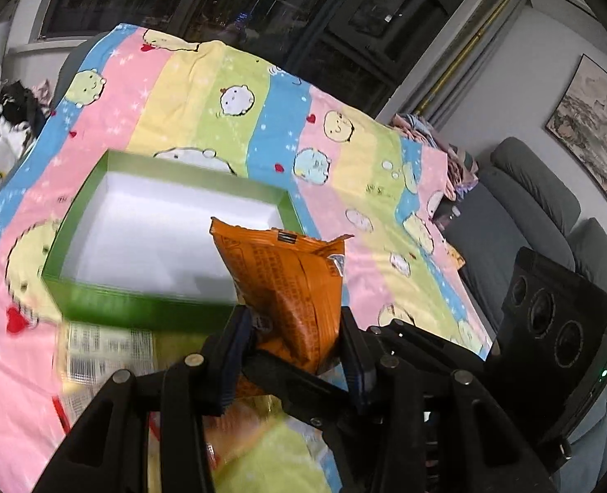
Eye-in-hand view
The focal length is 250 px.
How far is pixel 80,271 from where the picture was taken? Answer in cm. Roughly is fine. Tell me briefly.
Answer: About 19 centimetres from the camera.
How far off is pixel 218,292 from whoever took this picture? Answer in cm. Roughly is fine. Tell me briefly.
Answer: 28 centimetres or so.
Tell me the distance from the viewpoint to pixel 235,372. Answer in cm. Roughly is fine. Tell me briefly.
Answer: About 8 centimetres.
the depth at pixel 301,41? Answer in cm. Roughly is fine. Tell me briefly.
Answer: 91 centimetres from the camera.
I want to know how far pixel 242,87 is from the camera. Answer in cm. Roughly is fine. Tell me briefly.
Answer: Looks like 46 centimetres.
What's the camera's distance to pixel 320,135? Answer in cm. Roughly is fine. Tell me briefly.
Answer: Roughly 60 centimetres from the viewpoint.
